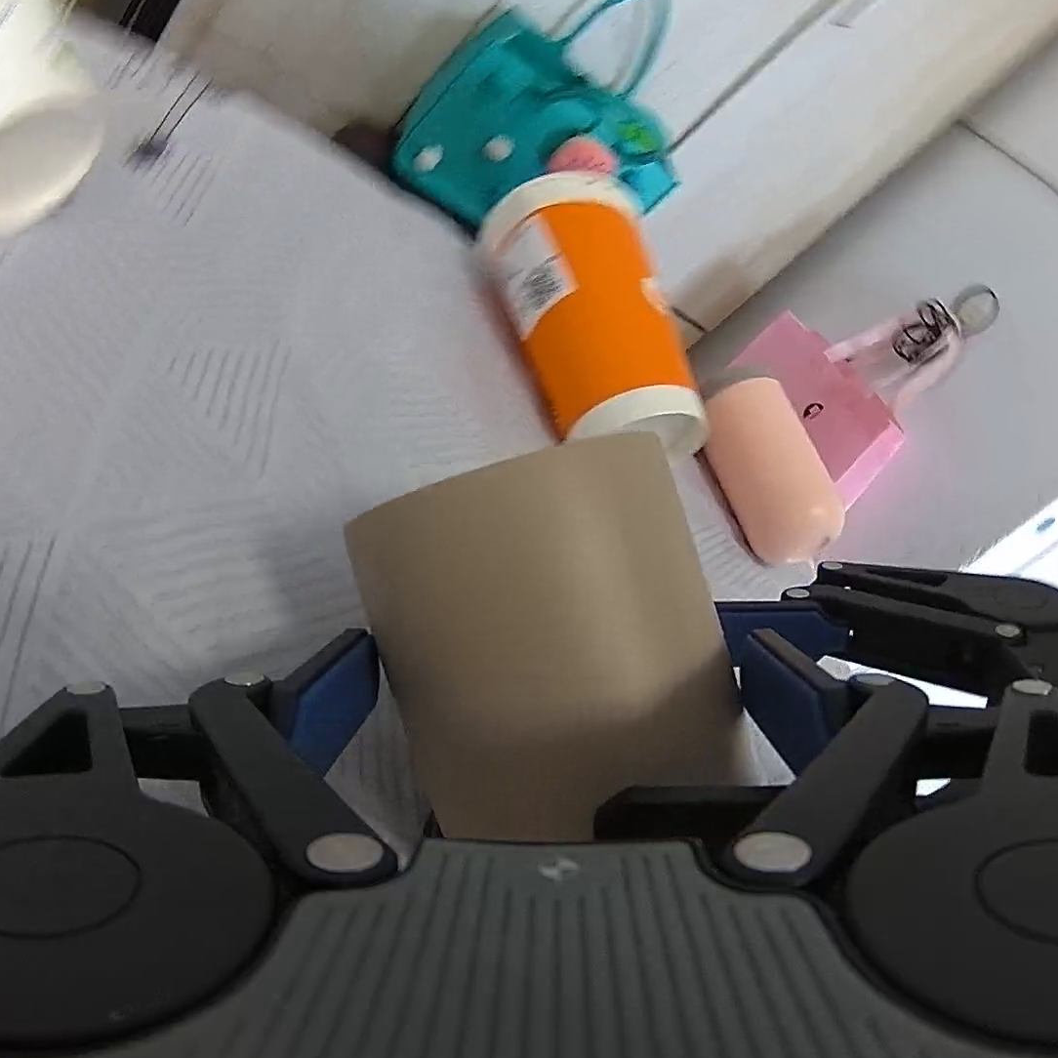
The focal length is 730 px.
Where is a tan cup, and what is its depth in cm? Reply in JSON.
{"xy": [546, 622], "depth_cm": 12.0}
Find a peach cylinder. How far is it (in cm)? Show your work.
Pixel: (775, 470)
Endpoints: (722, 496), (814, 447)
Size in the image = sqrt((814 - 722)^2 + (496 - 447)^2) = 104 px
Physical size: about 6.1 cm
Distance = focal length * physical size / size in the image = 730 * 6.1 / 104 = 42.8 cm
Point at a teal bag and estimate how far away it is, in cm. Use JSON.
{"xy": [536, 124], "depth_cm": 73.1}
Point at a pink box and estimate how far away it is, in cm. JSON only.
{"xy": [838, 407], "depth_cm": 97.3}
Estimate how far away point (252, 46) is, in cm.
74.4
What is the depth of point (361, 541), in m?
0.134
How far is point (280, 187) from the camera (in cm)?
28.4
